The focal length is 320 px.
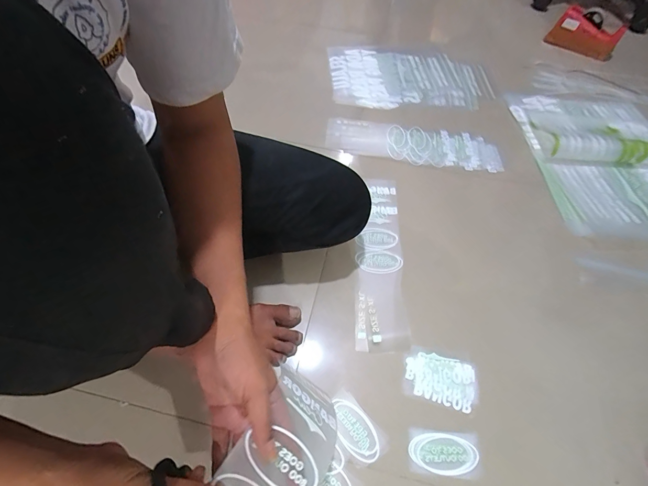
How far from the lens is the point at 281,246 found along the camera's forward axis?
51.3 centimetres

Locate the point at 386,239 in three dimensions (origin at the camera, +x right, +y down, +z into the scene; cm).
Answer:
(12.2, -0.8, 63.1)

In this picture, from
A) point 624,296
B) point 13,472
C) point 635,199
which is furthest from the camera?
point 635,199

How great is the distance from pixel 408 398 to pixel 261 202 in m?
0.359

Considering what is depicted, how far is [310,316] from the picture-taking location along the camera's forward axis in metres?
0.536

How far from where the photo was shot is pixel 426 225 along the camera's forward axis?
65.0cm

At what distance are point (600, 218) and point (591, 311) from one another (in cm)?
25.3

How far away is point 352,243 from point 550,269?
1.215ft

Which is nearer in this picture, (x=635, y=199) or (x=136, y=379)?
(x=136, y=379)

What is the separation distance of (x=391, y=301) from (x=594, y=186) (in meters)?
0.551

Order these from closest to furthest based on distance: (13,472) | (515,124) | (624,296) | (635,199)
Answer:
(13,472) < (624,296) < (635,199) < (515,124)

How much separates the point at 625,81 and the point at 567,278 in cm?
70.6

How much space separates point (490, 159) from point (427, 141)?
14.8 centimetres

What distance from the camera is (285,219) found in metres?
0.462

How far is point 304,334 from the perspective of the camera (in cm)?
52.2

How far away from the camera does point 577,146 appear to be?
72.9 cm

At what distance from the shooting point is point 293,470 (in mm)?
316

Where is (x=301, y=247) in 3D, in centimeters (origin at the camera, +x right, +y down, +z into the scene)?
(-3.7, 0.8, 52.5)

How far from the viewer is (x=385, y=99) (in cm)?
86.5

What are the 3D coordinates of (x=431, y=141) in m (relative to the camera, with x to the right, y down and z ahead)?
(0.261, -0.246, 0.781)

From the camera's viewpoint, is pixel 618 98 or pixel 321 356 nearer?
pixel 321 356

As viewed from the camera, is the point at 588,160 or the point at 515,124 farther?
the point at 515,124

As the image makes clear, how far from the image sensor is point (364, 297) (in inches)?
22.10
